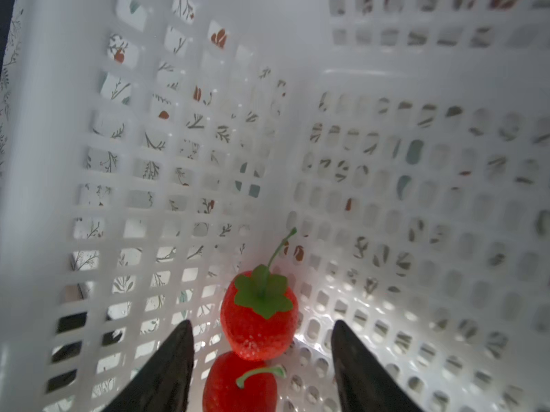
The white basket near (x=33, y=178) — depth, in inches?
It's roughly 2.3 inches from the lens.

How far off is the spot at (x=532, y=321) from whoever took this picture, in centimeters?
Roughly 9.5 centimeters.

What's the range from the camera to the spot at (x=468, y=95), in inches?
About 4.0 inches.

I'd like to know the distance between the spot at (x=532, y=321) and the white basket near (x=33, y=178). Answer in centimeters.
My estimate is 17.4 centimeters.

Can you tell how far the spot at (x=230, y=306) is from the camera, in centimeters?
I'd say 11.4 centimeters.

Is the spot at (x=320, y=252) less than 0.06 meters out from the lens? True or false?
False.

